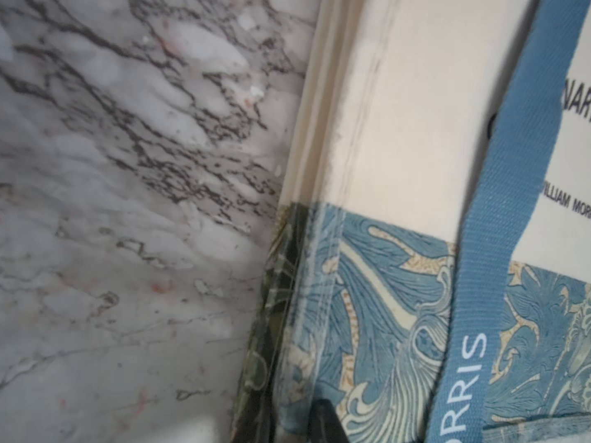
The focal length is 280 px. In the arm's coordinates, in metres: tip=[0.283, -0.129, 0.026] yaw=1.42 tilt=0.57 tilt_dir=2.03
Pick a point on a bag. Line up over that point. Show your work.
Bag: pixel (401, 150)
Going straight down, the gripper lands at: (286, 409)
Gap right in the picture ≈ 0.040 m
Gap up in the picture ≈ 0.082 m
Picture right, in the arm's axes = (cos(yaw), sin(yaw)) = (cos(1.42), sin(1.42)) = (0.150, 0.989)
Picture up, in the arm's axes = (-sin(yaw), cos(yaw)) = (-0.989, 0.150)
Move = gap right · picture right + gap up · picture up = 0.040 · (0.150, 0.989) + 0.082 · (-0.989, 0.150) = (-0.075, 0.052) m
New position = tip + move = (0.283, -0.129) + (-0.075, 0.052) = (0.208, -0.077) m
Length of the move = √((-0.075)² + 0.052²) = 0.091 m
Lined up to begin with (within 0.02 m)? 0.091 ≥ 0.02, so no
